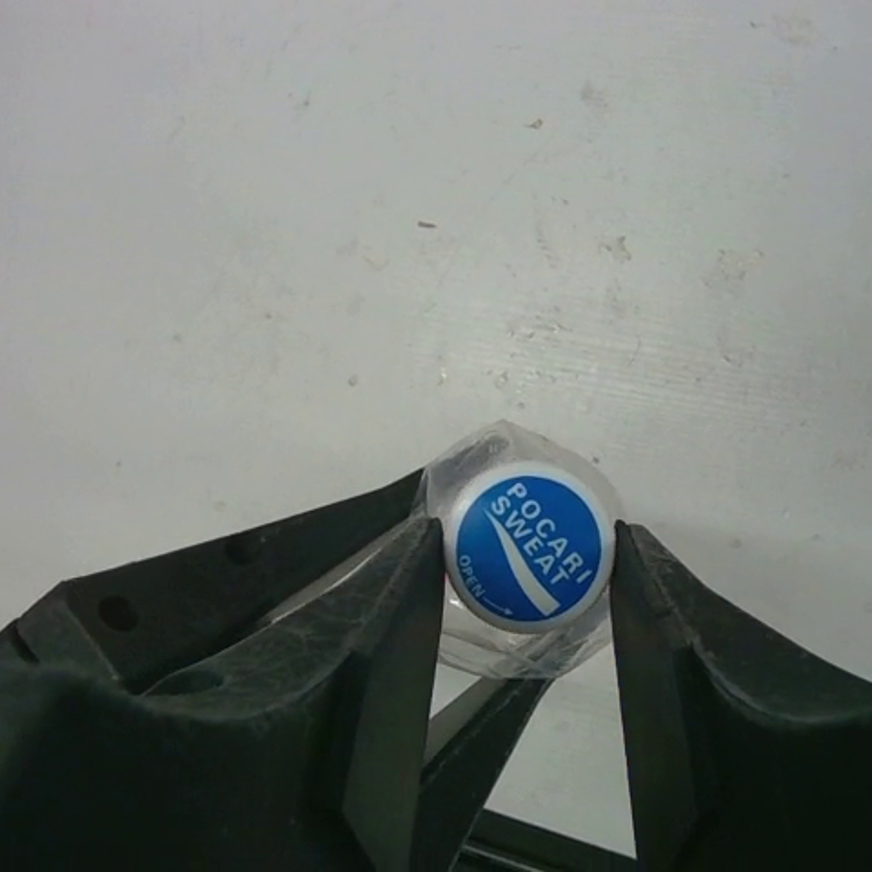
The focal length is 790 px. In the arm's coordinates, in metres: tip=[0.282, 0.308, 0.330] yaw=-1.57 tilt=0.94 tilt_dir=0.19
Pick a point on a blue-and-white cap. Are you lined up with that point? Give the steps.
Blue-and-white cap: pixel (525, 525)
Where the gripper would land if it went straight down: (523, 531)
Error right in the image ≈ 0.004 m
Error up in the image ≈ 0.002 m
Image right, in the arm's axes = (cos(yaw), sin(yaw)) = (cos(-1.57), sin(-1.57)) = (0.001, -1.000)
Image up, in the arm's axes = (-sin(yaw), cos(yaw)) = (1.000, 0.001)
Move = error right × image right + error up × image up = 0.004 × (0.001, -1.000) + 0.002 × (1.000, 0.001) = (0.002, -0.004) m
Goal = tip + move = (0.282, 0.308) + (0.002, -0.004) = (0.284, 0.304) m
Distance to move = √(0.002² + (-0.004)²) = 0.004 m
Lined up (within 0.02 m)? 0.004 < 0.02, so yes
